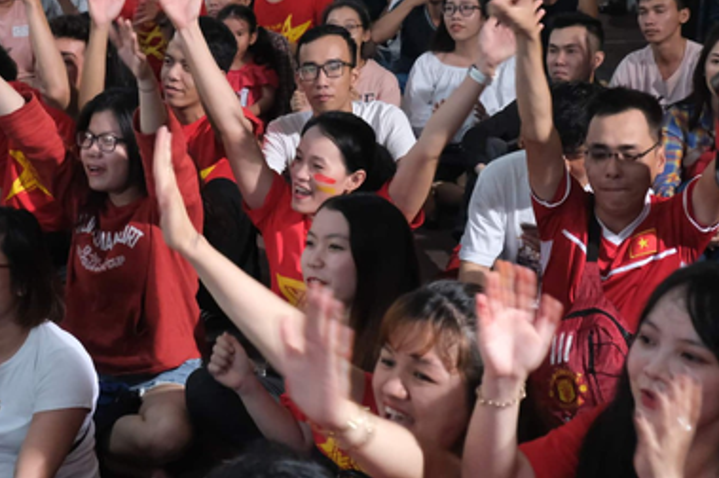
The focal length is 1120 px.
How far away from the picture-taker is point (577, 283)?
2.71 meters

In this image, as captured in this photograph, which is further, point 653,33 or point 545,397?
point 653,33

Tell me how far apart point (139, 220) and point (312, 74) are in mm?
988

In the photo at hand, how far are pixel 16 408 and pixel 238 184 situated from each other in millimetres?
1027

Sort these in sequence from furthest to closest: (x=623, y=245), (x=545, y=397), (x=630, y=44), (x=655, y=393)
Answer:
(x=630, y=44), (x=623, y=245), (x=545, y=397), (x=655, y=393)

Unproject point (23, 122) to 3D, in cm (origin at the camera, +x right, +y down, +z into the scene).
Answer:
(-94, -33, 307)

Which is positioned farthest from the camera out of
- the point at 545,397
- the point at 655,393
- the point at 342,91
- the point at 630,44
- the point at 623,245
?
the point at 630,44

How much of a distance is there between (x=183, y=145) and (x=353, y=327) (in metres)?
0.97

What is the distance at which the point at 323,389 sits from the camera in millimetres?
1503

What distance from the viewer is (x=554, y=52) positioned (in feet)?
13.3

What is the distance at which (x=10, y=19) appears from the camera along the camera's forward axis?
5507 mm

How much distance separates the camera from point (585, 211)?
9.15 ft

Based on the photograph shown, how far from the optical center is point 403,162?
2.89 metres

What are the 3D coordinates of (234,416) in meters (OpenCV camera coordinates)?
(-0.31, 0.44, 2.80)

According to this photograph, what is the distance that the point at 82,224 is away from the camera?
311 centimetres

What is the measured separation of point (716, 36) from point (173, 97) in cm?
171

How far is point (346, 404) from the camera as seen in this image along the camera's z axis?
152cm

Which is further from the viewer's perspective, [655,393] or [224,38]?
[224,38]

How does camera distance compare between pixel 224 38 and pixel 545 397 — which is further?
pixel 224 38

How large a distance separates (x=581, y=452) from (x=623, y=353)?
1.89 feet

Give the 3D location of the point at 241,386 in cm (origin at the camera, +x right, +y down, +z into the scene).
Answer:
(-23, 29, 221)

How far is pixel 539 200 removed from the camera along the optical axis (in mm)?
2800

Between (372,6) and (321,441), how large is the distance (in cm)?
486
